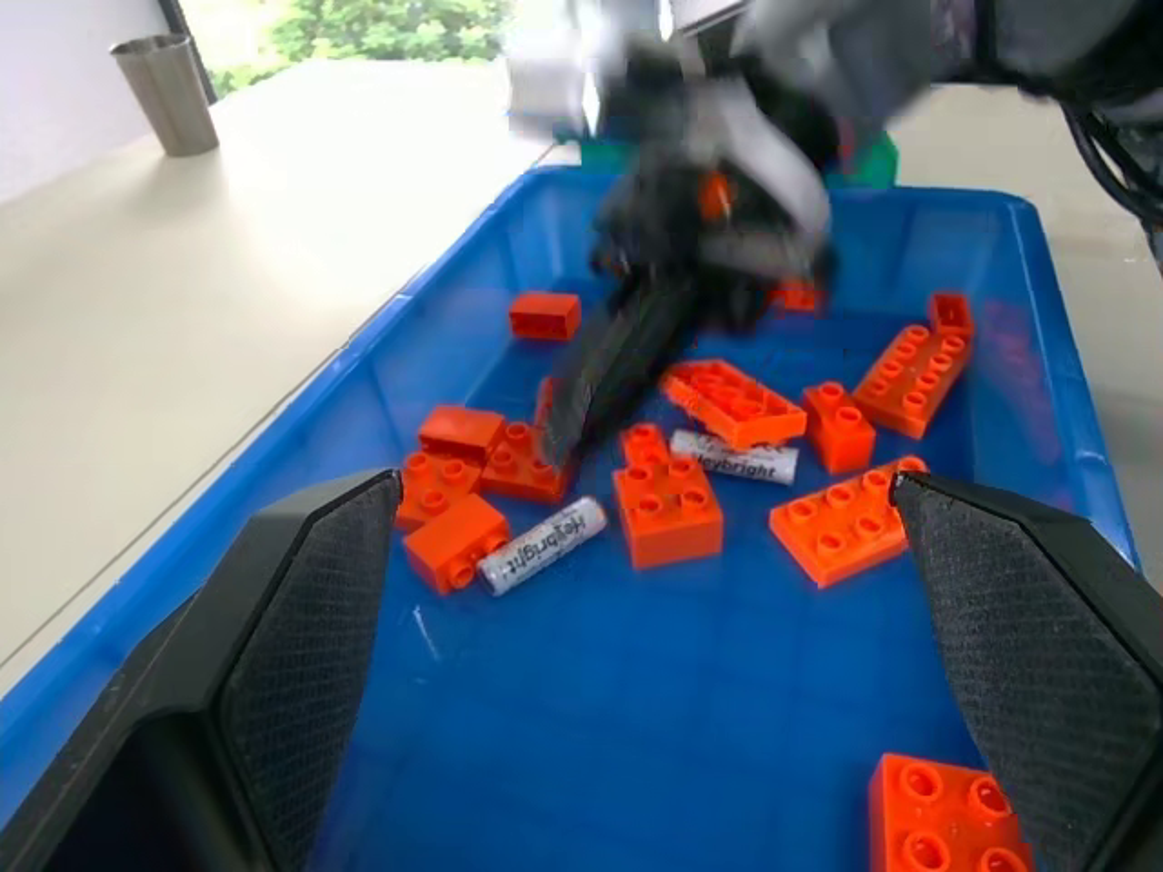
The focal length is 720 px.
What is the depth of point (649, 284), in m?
0.213
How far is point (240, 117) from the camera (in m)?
0.695
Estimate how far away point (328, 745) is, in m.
0.073
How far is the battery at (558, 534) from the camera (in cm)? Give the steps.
Physical size ≈ 4.5 cm
Edge pixels: (486, 580), (601, 507)
Size in the image = √((601 − 486)² + (580 − 507)²) = 136 px
Distance = focal length × physical size / size in the image = 720 × 4.5 / 136 = 23.8 cm
